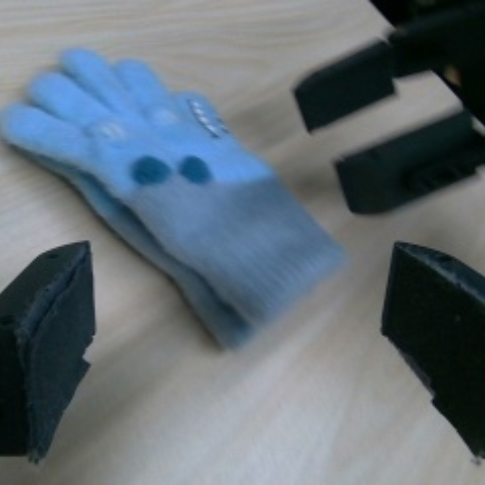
1. What's the overall length of the fuzzy blue glove at <195, 201>?
[A] 12.5 cm
[B] 6.9 cm
[C] 3.9 cm
[D] 2.1 cm
A
2. Could you estimate how far the fuzzy blue glove at <195, 201> is from the camera?
[A] 10.9 cm
[B] 15.7 cm
B
